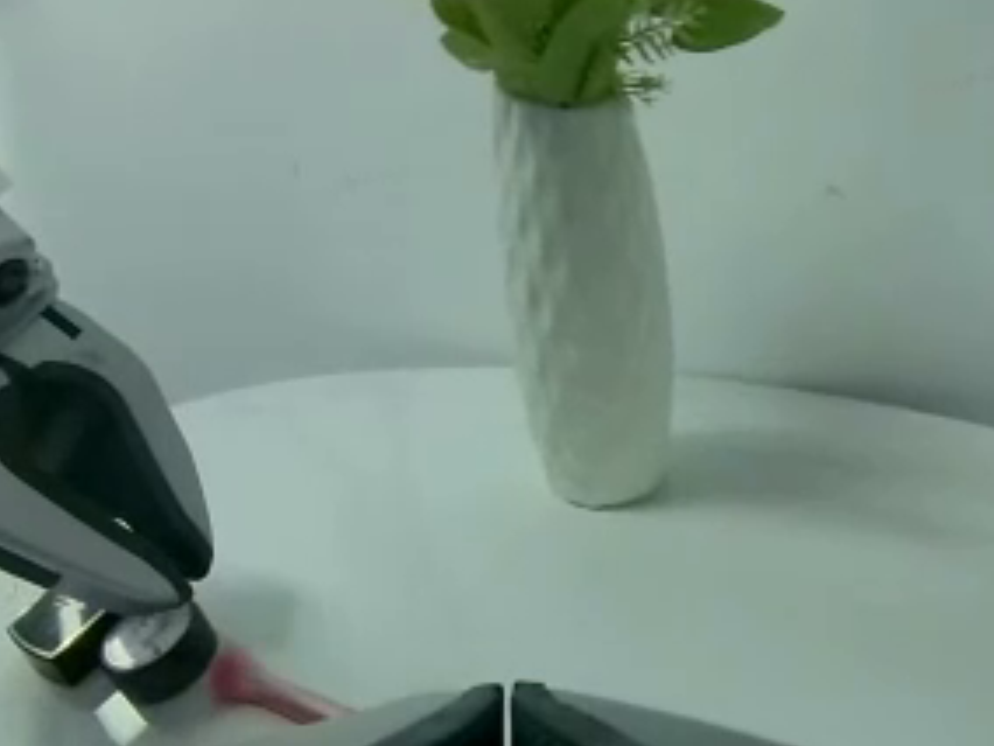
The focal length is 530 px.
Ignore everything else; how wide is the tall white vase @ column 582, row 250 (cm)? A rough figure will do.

6 centimetres.

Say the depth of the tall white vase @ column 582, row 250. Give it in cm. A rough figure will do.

19 centimetres.

